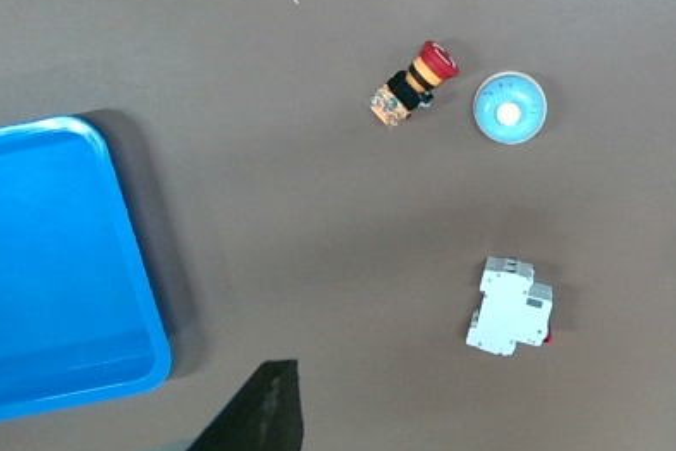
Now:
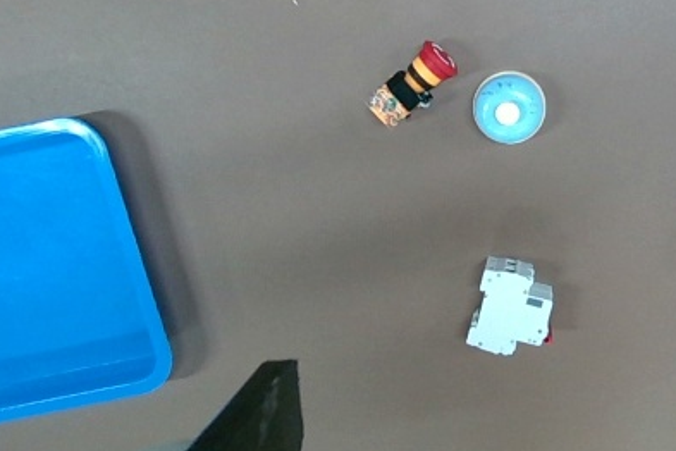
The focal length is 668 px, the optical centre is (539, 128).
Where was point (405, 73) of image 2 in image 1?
[405, 72]
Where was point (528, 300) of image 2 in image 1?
[528, 300]
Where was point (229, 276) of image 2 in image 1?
[229, 275]
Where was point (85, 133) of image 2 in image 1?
[85, 131]
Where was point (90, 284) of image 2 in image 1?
[89, 283]
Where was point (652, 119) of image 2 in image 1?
[653, 120]
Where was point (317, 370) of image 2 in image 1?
[317, 370]
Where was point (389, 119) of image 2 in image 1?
[390, 119]
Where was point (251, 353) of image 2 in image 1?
[252, 353]
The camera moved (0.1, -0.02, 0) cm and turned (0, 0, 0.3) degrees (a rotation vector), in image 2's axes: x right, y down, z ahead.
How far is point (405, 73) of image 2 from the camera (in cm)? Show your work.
Match in image 1: (405, 72)
Lens distortion: small
Corrected for the turn = (405, 72) rotated by (0, 0, -0.3) degrees = (405, 73)
Shift in x = 405 - 405 = 0 px, too small to triangulate
Depth by eye ≈ 56.8 cm
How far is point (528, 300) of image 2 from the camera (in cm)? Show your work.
Match in image 1: (528, 300)
Lens distortion: small
Corrected for the turn = (528, 300) rotated by (0, 0, -0.3) degrees = (529, 300)
Shift in x = 529 - 528 = 1 px, too small to triangulate
Depth by eye ≈ 58.7 cm
